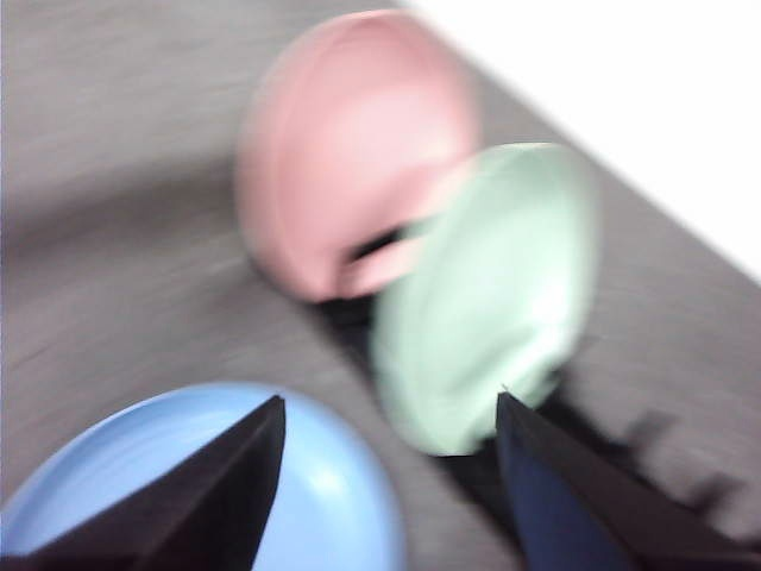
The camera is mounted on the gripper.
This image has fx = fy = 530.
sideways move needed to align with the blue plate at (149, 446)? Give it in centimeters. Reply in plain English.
14.3 cm to the left.

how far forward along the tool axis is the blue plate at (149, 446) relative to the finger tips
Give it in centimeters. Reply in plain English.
15.8 cm in the pointing direction.

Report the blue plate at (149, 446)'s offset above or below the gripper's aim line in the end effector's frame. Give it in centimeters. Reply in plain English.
Go 13.3 cm down.

